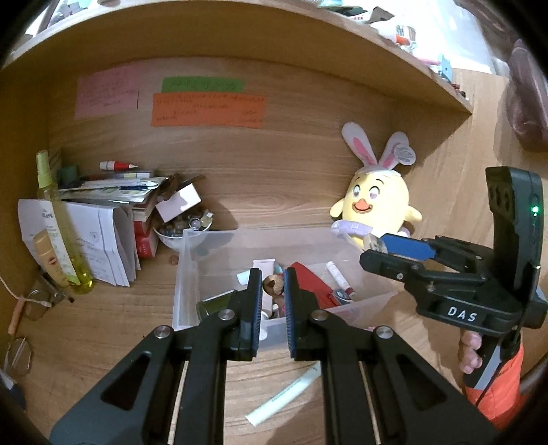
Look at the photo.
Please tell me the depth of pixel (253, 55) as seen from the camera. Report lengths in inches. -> The depth is 10.4 inches.
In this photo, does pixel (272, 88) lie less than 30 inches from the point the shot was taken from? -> Yep.
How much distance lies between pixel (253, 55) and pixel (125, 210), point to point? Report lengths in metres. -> 0.311 metres or so.
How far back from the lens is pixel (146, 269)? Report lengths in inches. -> Around 11.7 inches.
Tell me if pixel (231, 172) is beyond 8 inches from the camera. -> Yep.
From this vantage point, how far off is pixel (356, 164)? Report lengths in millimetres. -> Somewhere near 459 millimetres.
